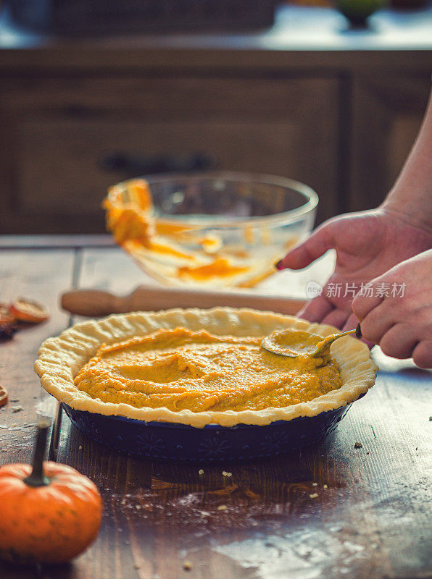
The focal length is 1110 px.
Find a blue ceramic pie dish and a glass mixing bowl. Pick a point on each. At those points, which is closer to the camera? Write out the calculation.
Blue ceramic pie dish: pixel (205, 438), depth ≈ 82.1 cm
Glass mixing bowl: pixel (210, 225), depth ≈ 119.0 cm
Comparison: 82.1 < 119.0
Closer: blue ceramic pie dish
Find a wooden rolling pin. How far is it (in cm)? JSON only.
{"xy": [168, 301], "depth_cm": 112.8}
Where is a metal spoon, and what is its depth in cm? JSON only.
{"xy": [303, 343], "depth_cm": 95.3}
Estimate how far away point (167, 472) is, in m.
0.84
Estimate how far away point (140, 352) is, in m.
0.96
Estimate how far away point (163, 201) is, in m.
1.37
